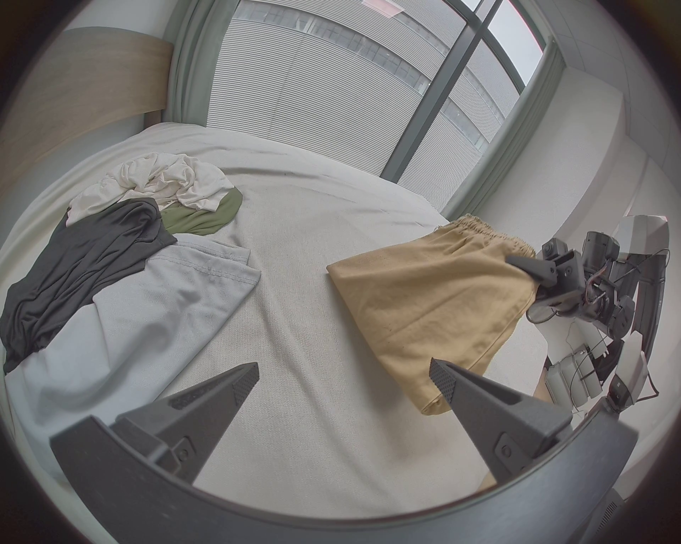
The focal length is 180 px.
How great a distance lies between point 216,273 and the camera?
20.9cm

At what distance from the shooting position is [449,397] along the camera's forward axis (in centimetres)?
6.8

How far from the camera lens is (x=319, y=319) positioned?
0.809 ft

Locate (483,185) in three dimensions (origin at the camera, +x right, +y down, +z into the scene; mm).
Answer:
(1370, -824, 1360)

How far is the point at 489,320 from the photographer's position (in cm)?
13.3

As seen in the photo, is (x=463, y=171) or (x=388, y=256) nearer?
(x=388, y=256)

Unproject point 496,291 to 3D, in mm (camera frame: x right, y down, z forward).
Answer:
(154, 19, 146)

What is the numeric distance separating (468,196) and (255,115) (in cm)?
182.1

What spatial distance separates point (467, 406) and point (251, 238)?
1.096 ft

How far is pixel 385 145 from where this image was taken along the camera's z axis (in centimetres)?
119.4

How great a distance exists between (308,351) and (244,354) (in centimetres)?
7.5

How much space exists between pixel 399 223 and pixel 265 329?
0.583 m

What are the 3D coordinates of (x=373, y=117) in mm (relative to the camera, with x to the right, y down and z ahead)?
(234, -1073, 1022)

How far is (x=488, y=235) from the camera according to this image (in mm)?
189

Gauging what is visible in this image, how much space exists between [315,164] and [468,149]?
1385 mm

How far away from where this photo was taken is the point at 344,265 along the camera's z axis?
287 millimetres

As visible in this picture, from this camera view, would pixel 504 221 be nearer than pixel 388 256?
No

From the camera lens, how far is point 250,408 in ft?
0.460

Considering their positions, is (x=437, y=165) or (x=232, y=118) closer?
(x=232, y=118)

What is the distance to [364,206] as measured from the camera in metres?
0.599

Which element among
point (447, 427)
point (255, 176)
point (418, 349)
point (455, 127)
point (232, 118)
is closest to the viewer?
point (418, 349)

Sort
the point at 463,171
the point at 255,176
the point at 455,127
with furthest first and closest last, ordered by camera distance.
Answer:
the point at 463,171, the point at 455,127, the point at 255,176

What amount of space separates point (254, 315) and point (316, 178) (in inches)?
21.85
